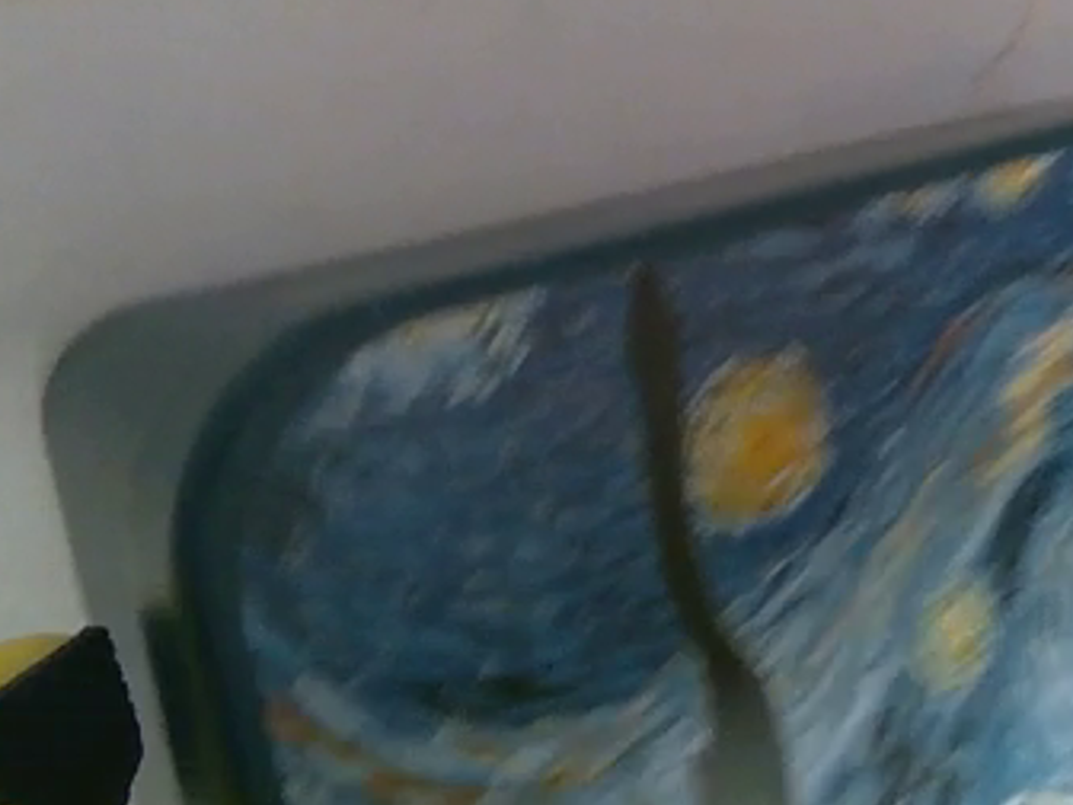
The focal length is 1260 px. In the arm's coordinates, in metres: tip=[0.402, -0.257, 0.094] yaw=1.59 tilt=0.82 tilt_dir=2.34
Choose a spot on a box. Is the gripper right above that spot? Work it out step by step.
Box: pixel (1039, 519)
Where the gripper would land: (736, 693)
Offset right in the image ~ 0.035 m
Offset up in the image ~ 0.009 m
Image right, in the arm's axes = (cos(yaw), sin(yaw)) = (cos(1.59), sin(1.59)) = (-0.019, 1.000)
Image up, in the arm's axes = (-sin(yaw), cos(yaw)) = (-1.000, -0.019)
Move = offset right * image right + offset up * image up = 0.035 * (-0.019, 1.000) + 0.009 * (-1.000, -0.019) = (-0.010, 0.035) m
Target = tip + move = (0.402, -0.257) + (-0.010, 0.035) = (0.392, -0.222) m
Length of the move = sqrt((-0.010)**2 + 0.035**2) = 0.036 m
Lined up (within 0.02 m)? 0.036 >= 0.02, so no
